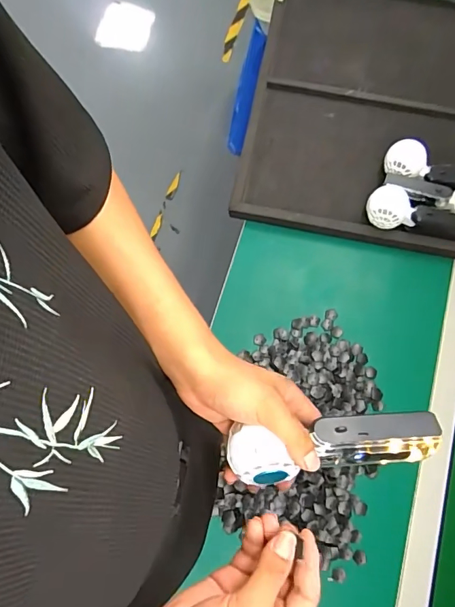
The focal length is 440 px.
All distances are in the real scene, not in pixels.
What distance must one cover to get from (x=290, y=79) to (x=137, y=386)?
698mm

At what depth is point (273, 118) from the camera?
30.50 inches

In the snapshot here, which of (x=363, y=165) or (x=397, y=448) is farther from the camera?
(x=363, y=165)

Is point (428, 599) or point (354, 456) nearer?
point (354, 456)

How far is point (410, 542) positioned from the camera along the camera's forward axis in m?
0.56

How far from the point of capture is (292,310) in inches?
26.87

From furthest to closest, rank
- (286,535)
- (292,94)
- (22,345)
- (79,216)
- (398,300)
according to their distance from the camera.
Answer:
(292,94) > (398,300) > (79,216) > (286,535) > (22,345)

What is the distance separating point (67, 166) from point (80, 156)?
0.01m

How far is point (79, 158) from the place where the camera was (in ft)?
0.99

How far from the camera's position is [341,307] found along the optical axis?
69.7 centimetres

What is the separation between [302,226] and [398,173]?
169 millimetres

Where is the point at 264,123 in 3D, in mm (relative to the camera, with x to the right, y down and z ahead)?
(63, -302, 769)

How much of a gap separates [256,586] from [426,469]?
0.42 meters

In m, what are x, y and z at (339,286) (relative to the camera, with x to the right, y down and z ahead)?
(0.181, -0.025, 0.704)

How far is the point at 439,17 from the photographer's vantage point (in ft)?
2.71

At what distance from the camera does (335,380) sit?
632mm

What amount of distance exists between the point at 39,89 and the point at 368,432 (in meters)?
0.33

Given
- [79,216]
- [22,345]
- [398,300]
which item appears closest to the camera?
[22,345]

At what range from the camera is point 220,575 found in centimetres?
31.3

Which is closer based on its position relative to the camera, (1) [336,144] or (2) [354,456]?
(2) [354,456]

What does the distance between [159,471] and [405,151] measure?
0.63 m

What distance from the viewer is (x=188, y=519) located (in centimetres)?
37.3

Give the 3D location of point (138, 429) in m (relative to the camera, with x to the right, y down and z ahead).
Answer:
(-0.058, 0.082, 0.279)
